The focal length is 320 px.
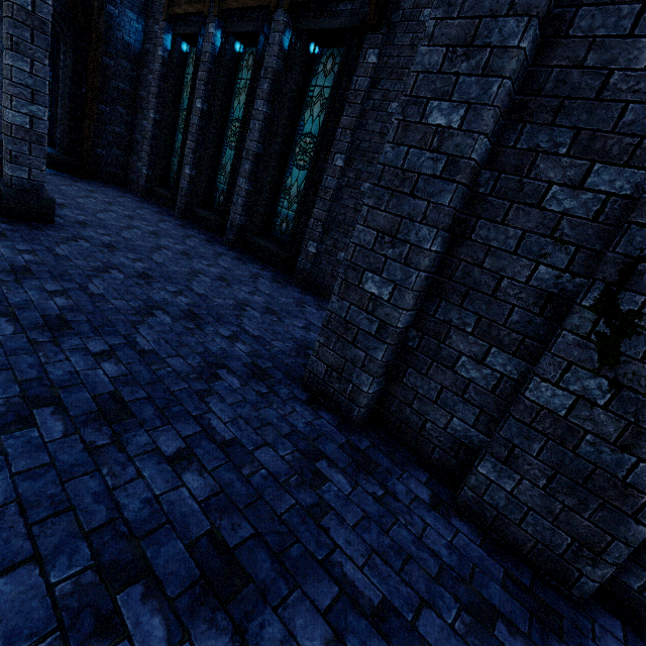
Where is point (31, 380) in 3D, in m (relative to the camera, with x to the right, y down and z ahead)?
(-2.30, 0.45, 2.55)

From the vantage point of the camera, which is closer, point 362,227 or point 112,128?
point 362,227

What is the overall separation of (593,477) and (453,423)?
3.40 ft

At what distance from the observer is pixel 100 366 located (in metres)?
2.95

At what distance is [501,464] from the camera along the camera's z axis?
8.34 ft

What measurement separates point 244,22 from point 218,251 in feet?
21.0

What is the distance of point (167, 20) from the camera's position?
1065 centimetres

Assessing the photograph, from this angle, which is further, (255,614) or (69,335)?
(69,335)

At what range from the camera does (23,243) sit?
490cm

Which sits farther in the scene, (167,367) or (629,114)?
(167,367)

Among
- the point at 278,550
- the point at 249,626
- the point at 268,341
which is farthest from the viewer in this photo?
the point at 268,341

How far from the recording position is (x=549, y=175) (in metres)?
2.46

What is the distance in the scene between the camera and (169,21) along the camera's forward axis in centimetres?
1068

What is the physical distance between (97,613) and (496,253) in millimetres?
3353

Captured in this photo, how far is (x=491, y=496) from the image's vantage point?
8.54ft

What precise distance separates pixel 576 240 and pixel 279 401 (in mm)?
2898

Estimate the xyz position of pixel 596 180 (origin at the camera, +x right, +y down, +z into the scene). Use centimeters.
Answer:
(194, -102, 230)

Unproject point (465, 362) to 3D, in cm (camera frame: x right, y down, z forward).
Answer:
(129, 36, 292)

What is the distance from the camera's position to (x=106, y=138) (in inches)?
485

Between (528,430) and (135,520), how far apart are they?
269cm

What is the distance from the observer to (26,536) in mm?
1630

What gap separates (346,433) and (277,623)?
171 centimetres

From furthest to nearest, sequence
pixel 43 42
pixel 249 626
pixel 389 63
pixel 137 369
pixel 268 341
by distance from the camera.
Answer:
pixel 389 63 → pixel 43 42 → pixel 268 341 → pixel 137 369 → pixel 249 626
